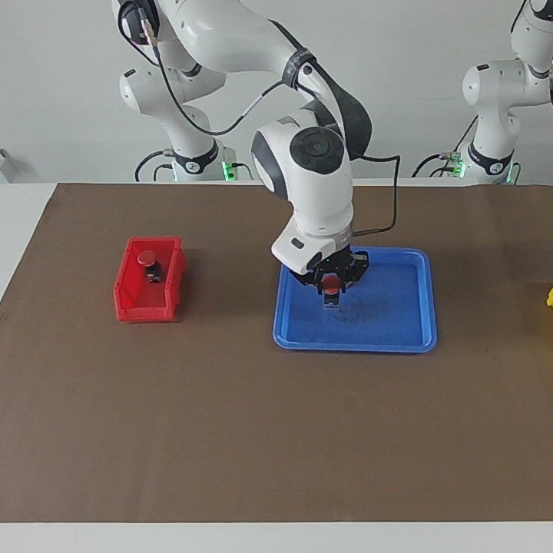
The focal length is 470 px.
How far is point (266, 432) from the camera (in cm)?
86.6
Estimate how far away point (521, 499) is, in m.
0.803
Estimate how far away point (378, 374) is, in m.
0.940
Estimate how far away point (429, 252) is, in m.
1.109
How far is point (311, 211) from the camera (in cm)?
62.9
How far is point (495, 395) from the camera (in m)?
0.917
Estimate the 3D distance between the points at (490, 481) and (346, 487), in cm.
25.2
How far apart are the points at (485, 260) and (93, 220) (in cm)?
95.2
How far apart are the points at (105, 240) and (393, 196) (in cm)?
71.3
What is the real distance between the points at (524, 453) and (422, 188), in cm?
68.9
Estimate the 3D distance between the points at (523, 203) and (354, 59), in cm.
81.4
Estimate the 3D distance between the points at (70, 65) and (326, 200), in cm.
146.7
